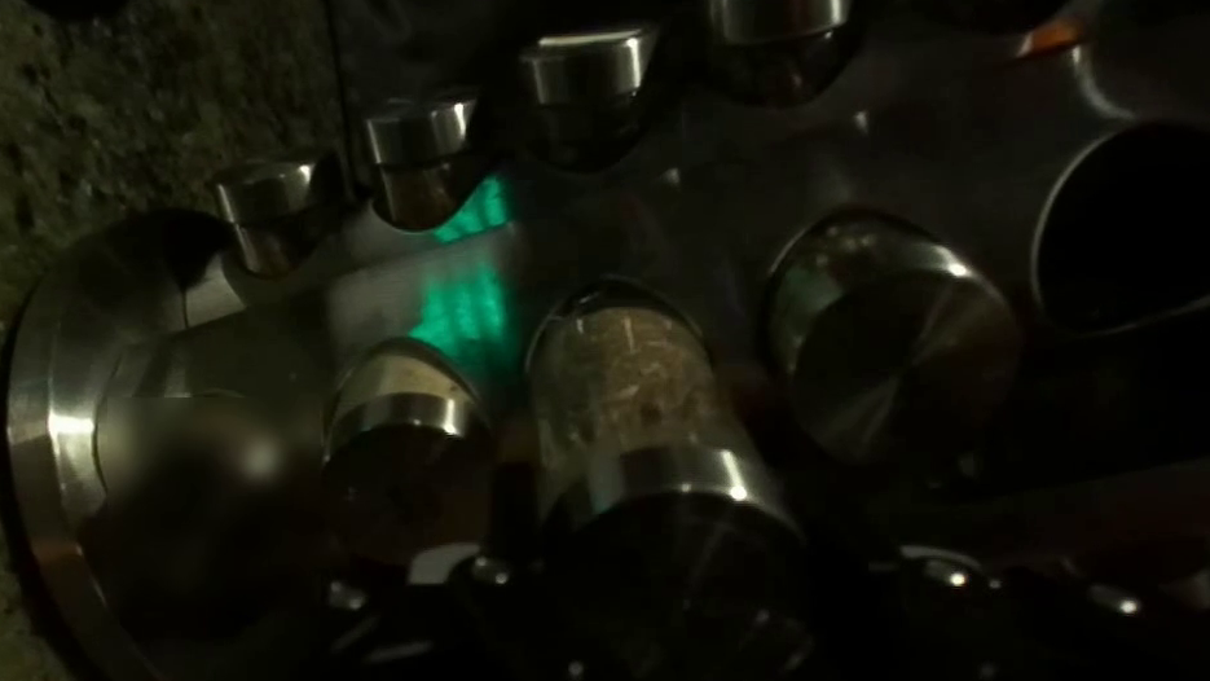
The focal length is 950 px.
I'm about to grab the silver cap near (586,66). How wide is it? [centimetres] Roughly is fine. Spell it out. Two centimetres.
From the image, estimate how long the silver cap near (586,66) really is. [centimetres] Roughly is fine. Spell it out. Four centimetres.
